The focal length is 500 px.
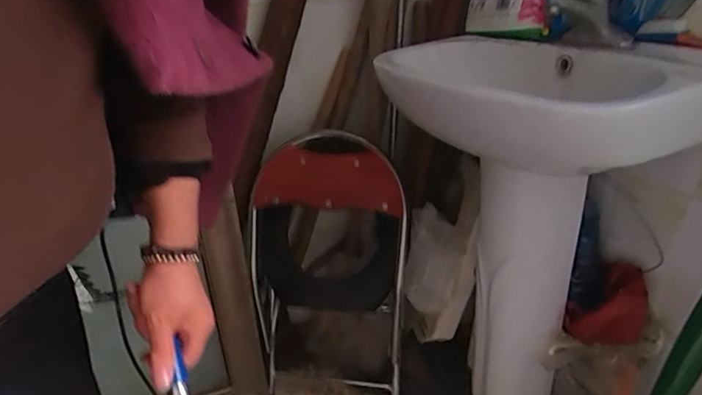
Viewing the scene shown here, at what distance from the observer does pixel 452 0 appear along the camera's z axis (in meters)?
1.185

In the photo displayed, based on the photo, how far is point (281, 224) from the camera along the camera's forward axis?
1201 millimetres

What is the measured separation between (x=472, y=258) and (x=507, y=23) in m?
0.502

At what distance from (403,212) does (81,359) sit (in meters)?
0.672

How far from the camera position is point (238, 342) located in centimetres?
109.7

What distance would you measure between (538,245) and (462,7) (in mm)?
585

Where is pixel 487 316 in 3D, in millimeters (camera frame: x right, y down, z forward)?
(289, 252, 1046)

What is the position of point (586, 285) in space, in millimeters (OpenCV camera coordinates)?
(482, 181, 1010)

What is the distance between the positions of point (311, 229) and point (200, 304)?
2.790 feet

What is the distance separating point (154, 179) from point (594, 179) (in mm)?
875

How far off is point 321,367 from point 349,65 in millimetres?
765

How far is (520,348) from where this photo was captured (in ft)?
3.500

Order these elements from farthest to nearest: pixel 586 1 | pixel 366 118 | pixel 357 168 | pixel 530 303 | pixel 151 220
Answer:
pixel 366 118 > pixel 357 168 > pixel 530 303 > pixel 586 1 > pixel 151 220

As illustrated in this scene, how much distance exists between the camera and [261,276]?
1.168 meters

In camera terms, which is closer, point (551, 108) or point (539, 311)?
point (551, 108)

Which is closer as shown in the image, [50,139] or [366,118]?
[50,139]

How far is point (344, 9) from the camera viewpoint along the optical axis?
119.8 centimetres

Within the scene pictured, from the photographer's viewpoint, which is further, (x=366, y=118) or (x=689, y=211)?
(x=366, y=118)

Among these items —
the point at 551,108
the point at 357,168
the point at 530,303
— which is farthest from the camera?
the point at 357,168

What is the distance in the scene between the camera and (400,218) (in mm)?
1073

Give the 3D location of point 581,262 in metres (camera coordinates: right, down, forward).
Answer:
(0.470, 0.132, 1.007)

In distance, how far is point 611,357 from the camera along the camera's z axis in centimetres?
95.6

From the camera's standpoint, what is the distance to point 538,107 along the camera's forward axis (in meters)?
0.625
